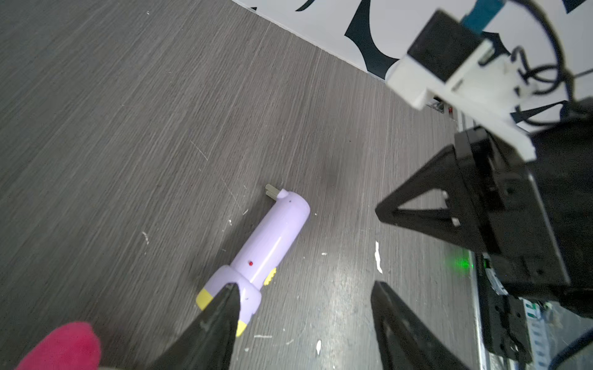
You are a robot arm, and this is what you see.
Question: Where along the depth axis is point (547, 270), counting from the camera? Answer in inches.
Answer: 4.4 in

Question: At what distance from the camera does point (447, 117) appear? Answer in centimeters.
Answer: 40.9 cm

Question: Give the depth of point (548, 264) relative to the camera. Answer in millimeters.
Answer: 111 mm

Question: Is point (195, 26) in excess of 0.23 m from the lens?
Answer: Yes

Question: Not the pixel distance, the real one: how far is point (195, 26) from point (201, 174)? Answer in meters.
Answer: 0.211 m

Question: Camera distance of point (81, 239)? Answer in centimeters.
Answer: 17.4 cm

